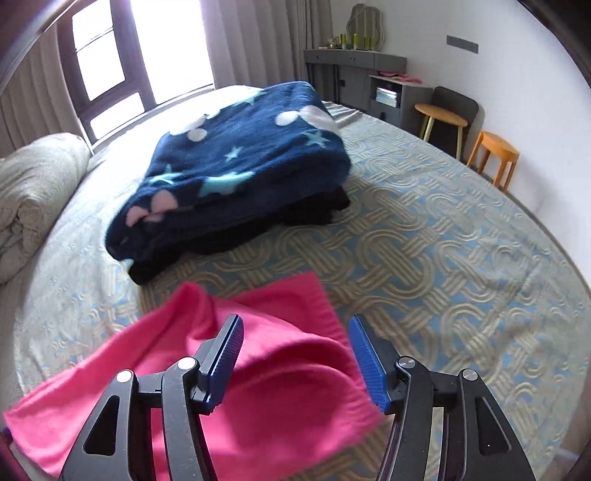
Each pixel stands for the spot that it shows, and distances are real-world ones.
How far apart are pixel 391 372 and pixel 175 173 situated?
259mm

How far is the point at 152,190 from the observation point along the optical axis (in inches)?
6.46

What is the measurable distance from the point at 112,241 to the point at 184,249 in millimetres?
82

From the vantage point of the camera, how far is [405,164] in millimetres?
305

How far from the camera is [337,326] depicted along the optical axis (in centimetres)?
15.7

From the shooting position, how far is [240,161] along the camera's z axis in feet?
0.64

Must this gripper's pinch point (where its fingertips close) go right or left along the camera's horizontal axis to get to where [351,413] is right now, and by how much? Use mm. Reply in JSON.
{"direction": "right", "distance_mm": 32}

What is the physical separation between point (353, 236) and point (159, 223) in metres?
0.19

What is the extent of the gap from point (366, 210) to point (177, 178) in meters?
0.20

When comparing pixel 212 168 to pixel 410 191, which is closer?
pixel 212 168

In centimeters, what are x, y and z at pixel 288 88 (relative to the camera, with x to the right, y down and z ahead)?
(-1.1, -22.9, 24.5)

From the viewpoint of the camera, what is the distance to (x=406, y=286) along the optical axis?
0.19 metres

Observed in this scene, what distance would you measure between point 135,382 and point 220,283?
0.493ft

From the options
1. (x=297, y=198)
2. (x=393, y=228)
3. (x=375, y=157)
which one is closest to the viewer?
(x=297, y=198)

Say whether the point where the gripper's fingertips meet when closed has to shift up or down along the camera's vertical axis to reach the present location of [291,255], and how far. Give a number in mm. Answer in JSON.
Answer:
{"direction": "up", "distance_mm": 40}

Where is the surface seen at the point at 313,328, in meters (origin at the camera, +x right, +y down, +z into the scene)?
(0.012, 0.050, 0.161)

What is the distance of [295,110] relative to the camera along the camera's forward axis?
20.8 cm

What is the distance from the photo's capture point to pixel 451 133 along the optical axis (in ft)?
3.59

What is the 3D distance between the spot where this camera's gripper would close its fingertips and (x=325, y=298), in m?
0.04

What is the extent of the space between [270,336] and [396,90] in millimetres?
1666

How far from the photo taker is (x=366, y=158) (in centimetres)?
31.7

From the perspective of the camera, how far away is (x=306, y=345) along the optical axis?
0.408ft

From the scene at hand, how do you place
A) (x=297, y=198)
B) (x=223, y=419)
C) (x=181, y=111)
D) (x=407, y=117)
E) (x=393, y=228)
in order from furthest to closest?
(x=407, y=117) → (x=181, y=111) → (x=393, y=228) → (x=297, y=198) → (x=223, y=419)

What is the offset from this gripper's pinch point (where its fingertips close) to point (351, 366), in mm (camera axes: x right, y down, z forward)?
(34, 31, 3)

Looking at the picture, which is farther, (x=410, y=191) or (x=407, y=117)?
(x=407, y=117)

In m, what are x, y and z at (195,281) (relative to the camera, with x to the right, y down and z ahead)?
(-0.101, 0.021, 0.214)

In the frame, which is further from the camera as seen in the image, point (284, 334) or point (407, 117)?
point (407, 117)
